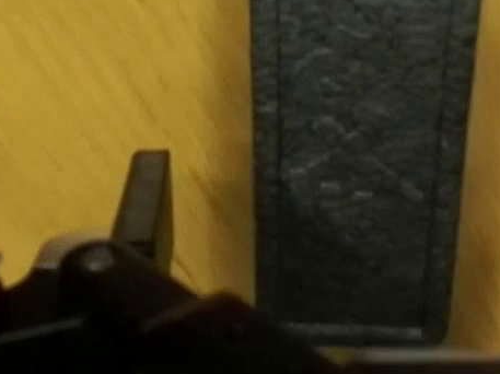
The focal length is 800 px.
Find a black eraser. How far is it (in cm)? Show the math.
Location: (367, 94)
Edge pixels: (252, 91), (469, 91)
Size in the image = 469 − 252 = 217 px
Physical size ≈ 5.1 cm
Distance = focal length × physical size / size in the image = 800 × 5.1 / 217 = 18.8 cm
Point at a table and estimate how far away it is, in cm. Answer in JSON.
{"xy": [62, 27], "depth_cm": 21.4}
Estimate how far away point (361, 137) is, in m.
0.195
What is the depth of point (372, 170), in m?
0.199
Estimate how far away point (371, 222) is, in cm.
20.5
